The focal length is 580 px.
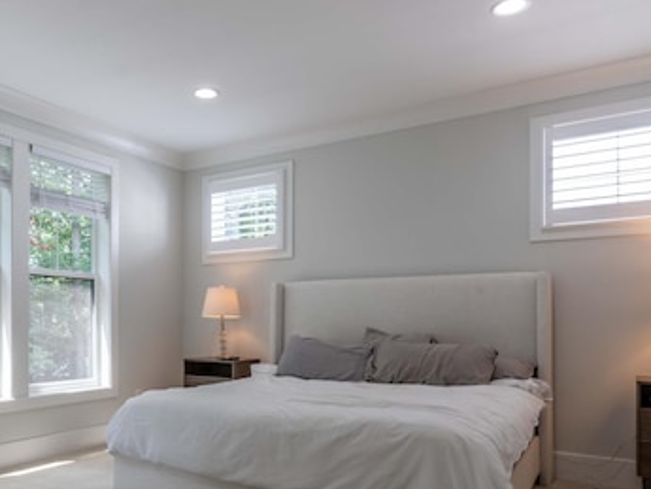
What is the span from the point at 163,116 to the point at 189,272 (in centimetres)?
168

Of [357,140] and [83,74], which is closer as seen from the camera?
[83,74]

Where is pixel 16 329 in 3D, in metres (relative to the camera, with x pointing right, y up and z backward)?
(-2.29, -0.62, -3.92)

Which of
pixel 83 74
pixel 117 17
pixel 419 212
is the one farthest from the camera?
pixel 419 212

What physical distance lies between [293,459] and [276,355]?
2451 mm

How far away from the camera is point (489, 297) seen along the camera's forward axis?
4310 millimetres

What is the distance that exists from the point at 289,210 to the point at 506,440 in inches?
122

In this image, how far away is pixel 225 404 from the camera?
2874mm

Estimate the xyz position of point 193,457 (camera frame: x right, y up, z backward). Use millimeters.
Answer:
(-675, -1091, -2787)

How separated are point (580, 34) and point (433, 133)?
4.10 ft

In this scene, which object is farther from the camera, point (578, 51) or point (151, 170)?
point (151, 170)

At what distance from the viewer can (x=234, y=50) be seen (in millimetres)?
3609

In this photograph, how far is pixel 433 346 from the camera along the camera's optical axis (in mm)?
4043

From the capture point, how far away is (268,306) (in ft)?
17.2

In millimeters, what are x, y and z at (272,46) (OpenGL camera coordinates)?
(-342, 1177, -3596)

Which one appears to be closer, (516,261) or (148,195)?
(516,261)

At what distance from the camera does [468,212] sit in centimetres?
459

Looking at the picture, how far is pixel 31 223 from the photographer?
4200 mm

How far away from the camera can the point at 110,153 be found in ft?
16.3

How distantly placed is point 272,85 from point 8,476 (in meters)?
3.29

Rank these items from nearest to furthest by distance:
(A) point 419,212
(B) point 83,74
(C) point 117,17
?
(C) point 117,17, (B) point 83,74, (A) point 419,212

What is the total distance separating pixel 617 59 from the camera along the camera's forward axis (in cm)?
414

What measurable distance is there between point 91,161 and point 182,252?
1.39 metres
